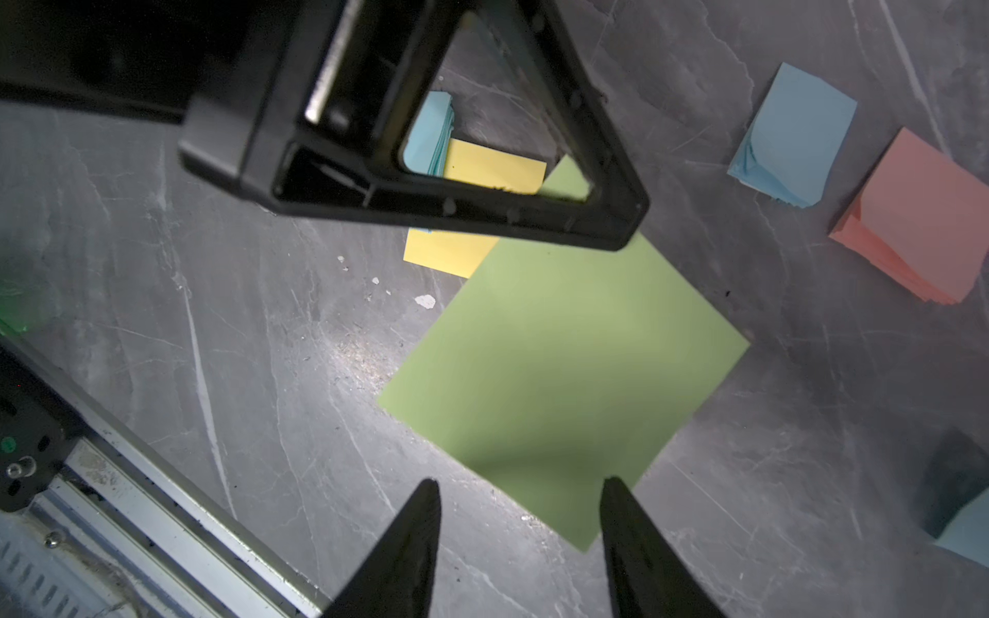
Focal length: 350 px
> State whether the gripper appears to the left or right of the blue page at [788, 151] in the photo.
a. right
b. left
b.
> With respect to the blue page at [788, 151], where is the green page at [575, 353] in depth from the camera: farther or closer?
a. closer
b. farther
a.
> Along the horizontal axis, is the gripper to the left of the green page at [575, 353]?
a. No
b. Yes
b.
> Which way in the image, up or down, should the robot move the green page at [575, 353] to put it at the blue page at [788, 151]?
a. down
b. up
b.
